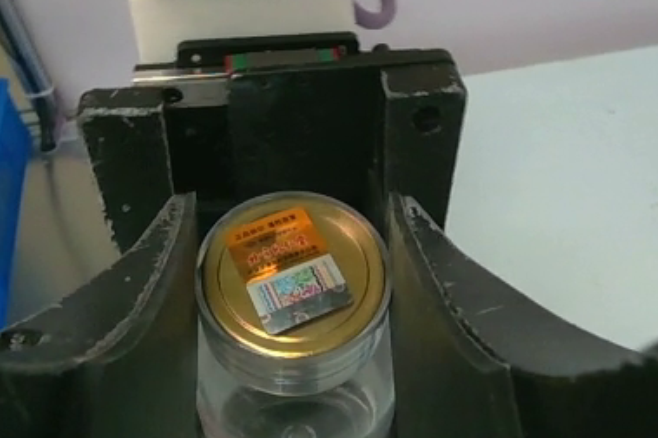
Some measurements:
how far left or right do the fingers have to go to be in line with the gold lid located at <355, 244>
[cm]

Right by 1.1cm.

